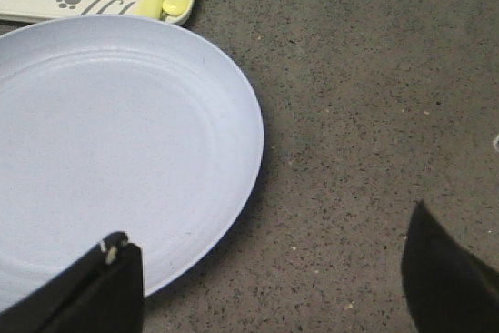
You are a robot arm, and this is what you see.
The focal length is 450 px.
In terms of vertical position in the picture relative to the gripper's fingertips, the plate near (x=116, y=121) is further up.
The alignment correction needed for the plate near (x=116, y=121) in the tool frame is 10.5 centimetres left and 2.9 centimetres down.
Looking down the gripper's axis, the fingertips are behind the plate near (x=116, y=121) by 20.0 centimetres.
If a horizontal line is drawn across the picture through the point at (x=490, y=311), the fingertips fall above it.
